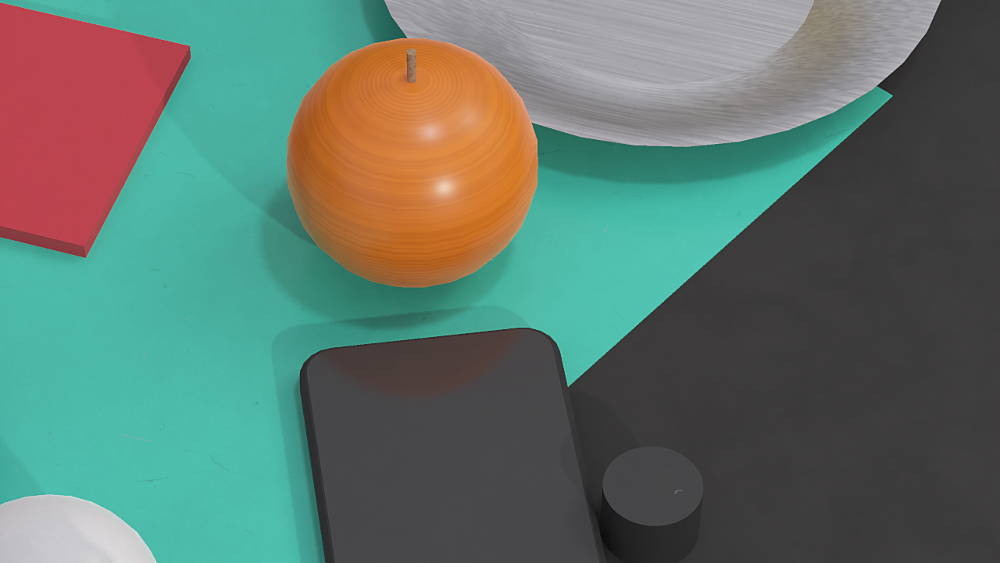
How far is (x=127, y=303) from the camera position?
883 millimetres

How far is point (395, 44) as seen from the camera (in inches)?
34.15

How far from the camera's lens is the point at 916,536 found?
0.835 meters

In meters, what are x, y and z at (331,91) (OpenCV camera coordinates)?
(-0.044, -0.050, 0.858)

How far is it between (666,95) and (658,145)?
29 mm

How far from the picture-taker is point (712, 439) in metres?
0.855

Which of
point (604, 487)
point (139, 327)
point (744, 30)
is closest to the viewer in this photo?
point (604, 487)

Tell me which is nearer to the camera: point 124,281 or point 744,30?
point 124,281

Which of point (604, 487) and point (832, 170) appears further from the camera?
point (832, 170)

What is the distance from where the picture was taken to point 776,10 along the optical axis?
3.138 ft

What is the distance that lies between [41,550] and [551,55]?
0.835ft

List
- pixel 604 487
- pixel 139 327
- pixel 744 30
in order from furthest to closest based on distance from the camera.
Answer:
1. pixel 744 30
2. pixel 139 327
3. pixel 604 487

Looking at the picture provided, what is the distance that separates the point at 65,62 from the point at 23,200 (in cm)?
5.4

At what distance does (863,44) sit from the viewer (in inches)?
36.79

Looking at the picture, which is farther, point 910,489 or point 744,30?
point 744,30

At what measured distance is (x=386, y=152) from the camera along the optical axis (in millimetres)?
844

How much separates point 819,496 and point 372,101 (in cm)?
15.4

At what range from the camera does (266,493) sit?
33.11 inches

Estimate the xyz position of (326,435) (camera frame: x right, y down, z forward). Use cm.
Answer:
(-4.5, 3.9, 84.3)

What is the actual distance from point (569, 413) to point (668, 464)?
36 millimetres

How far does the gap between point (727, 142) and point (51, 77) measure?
194 millimetres

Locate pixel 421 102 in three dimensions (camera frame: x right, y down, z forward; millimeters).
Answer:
(-20, -46, 849)

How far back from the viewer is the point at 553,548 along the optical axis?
82.0 centimetres
